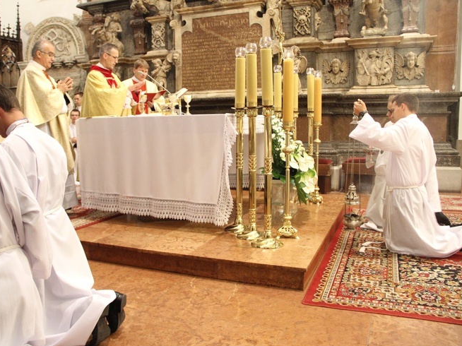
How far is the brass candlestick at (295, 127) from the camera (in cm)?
487.5
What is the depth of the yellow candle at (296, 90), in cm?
453.9
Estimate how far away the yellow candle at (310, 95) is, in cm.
497.3
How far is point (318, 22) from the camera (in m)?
7.445
